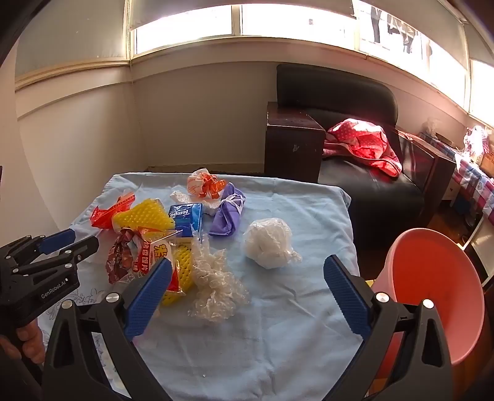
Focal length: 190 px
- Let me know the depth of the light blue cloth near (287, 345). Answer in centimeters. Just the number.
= 14.2
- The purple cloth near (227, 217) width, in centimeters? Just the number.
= 3.4
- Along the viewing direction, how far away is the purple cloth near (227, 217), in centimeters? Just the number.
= 26.9
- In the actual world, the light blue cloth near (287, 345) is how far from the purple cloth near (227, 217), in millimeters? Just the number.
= 185
